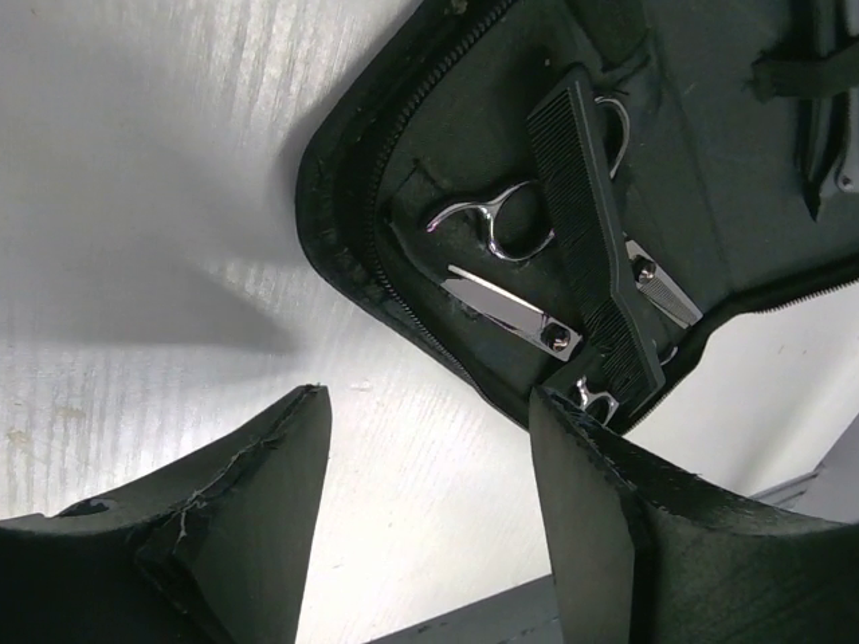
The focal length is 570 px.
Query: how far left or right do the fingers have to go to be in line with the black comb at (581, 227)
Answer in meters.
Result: Right by 0.049 meters.
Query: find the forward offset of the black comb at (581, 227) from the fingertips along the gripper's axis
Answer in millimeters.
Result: About 55 millimeters.
